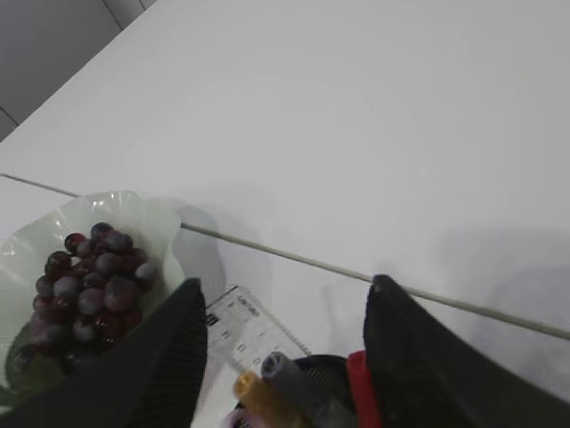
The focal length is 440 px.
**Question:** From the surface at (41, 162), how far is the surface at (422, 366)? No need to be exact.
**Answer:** roughly 64 cm

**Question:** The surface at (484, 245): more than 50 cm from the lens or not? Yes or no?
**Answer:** no

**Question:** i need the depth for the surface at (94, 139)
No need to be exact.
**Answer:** About 59 cm from the camera.

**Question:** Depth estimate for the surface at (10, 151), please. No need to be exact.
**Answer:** Somewhere near 66 cm.

